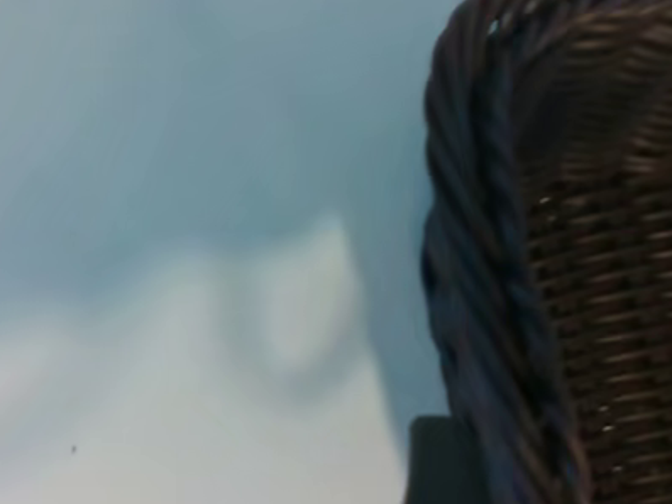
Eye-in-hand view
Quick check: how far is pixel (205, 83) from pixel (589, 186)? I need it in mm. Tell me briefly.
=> Close to 98 millimetres.
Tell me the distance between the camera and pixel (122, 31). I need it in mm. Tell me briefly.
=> Roughly 201 millimetres.
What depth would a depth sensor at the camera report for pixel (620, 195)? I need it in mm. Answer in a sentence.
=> The camera is 222 millimetres from pixel (620, 195).
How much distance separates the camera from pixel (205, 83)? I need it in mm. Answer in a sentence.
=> I'd estimate 205 millimetres.
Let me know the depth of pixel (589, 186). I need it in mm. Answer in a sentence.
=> Its depth is about 220 millimetres.
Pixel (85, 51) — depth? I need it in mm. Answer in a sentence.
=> Pixel (85, 51) sits about 199 millimetres away.
